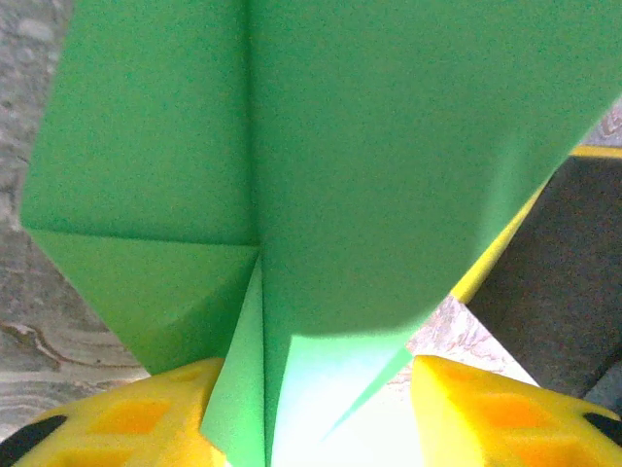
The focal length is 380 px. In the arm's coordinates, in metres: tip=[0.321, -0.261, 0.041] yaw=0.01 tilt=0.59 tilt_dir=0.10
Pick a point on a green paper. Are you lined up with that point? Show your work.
Green paper: pixel (169, 297)
Spot straight below the gripper: (321, 377)
Error right in the picture: about -0.028 m
Error up in the picture: about 0.024 m
Picture right, in the arm's axes = (cos(yaw), sin(yaw)) = (cos(0.01), sin(0.01)) = (1.000, 0.010)
Picture up, in the arm's axes = (-sin(yaw), cos(yaw)) = (-0.010, 1.000)
Move = error right * picture right + error up * picture up = -0.028 * (1.000, 0.010) + 0.024 * (-0.010, 1.000) = (-0.028, 0.024) m
Target = tip + move = (0.321, -0.261) + (-0.028, 0.024) = (0.293, -0.237) m
Distance to move = sqrt((-0.028)^2 + 0.024^2) = 0.037 m
Lined up (within 0.02 m)? 0.037 >= 0.02, so no
